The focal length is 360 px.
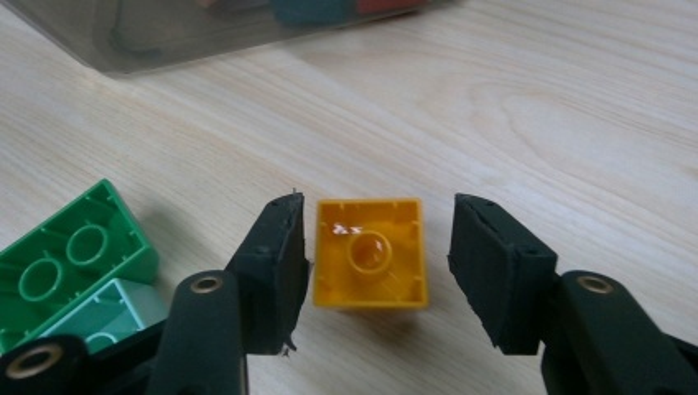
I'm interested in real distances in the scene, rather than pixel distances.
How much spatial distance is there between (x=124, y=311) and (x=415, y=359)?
0.09 meters

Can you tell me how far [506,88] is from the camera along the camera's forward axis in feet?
0.49

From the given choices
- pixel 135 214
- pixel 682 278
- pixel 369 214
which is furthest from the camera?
pixel 135 214

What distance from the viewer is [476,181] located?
13.4cm

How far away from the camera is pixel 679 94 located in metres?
0.14

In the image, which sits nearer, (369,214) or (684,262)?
(369,214)

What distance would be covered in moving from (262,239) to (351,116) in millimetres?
87

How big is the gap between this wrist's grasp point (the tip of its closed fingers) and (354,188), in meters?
0.03

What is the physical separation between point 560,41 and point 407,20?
0.07 metres

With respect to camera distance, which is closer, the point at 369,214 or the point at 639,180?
the point at 369,214

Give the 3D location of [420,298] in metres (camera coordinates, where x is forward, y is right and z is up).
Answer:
(0.086, 0.017, -0.025)

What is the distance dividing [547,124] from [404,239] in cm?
8.8

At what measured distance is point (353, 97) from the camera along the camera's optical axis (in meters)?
0.15

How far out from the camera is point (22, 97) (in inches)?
6.60

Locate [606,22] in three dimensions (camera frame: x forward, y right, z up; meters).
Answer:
(0.157, 0.114, 0.077)

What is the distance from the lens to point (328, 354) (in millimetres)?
116

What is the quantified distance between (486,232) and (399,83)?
0.10 m

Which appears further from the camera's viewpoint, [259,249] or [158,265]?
[158,265]

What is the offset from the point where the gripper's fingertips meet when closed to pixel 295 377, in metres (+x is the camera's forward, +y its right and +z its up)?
(0.002, -0.026, -0.052)

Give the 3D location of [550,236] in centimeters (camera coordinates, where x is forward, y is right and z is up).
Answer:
(12.4, 7.1, -1.4)

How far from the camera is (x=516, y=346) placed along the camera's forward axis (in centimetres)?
7.2

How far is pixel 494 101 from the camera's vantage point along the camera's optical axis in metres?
0.15

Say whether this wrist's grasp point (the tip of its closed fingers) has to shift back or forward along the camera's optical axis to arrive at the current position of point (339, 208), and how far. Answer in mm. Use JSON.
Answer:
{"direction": "back", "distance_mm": 18}

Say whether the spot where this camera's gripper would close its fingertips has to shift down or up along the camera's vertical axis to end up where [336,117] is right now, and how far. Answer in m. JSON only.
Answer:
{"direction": "up", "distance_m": 0.040}

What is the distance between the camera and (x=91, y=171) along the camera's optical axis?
5.88 inches

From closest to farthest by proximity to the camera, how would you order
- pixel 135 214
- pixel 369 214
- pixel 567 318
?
pixel 567 318 → pixel 369 214 → pixel 135 214

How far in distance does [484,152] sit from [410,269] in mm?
70
